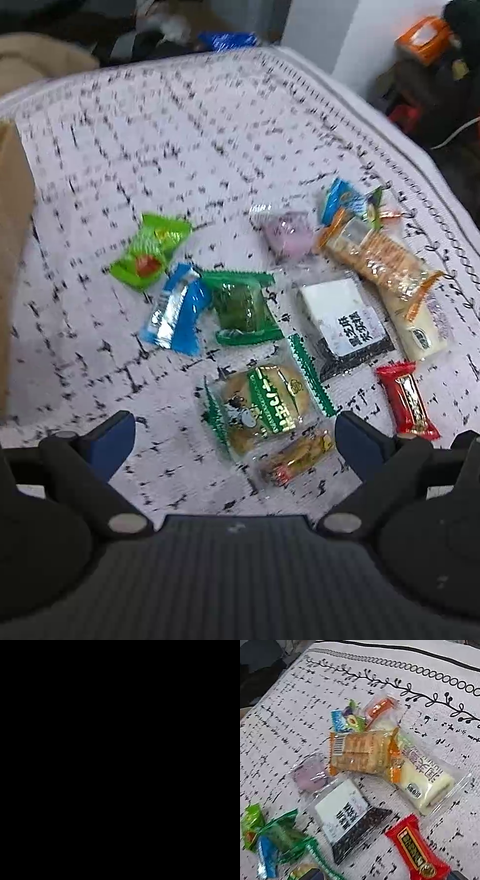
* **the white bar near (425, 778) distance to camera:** 238 mm
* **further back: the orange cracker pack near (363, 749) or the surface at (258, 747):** the surface at (258, 747)
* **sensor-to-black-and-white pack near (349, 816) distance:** 257 mm
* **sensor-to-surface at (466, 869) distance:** 195 mm
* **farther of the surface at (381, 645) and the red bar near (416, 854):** the surface at (381, 645)
